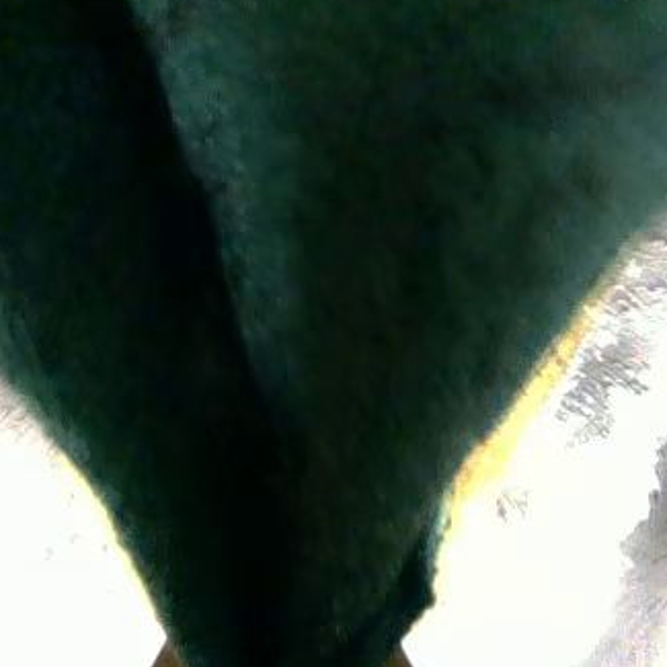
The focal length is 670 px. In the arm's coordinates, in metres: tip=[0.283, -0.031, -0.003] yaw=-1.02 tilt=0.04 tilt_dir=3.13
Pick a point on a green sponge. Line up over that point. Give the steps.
Green sponge: at (308, 280)
Spot straight below the gripper: (283, 558)
Error right in the image ≈ 0.002 m
Error up in the image ≈ 0.046 m
Image right, in the arm's axes = (cos(yaw), sin(yaw)) = (cos(-1.02), sin(-1.02)) = (0.523, -0.852)
Image up, in the arm's axes = (-sin(yaw), cos(yaw)) = (0.852, 0.523)
Move = error right · image right + error up · image up = 0.002 · (0.523, -0.852) + 0.046 · (0.852, 0.523) = (0.040, 0.022) m
Target = tip + move = (0.283, -0.031) + (0.040, 0.022) = (0.323, -0.009) m
Distance to move = √(0.040² + 0.022²) = 0.046 m
Lined up before the move (within 0.02 m)? 0.046 ≥ 0.02, so no
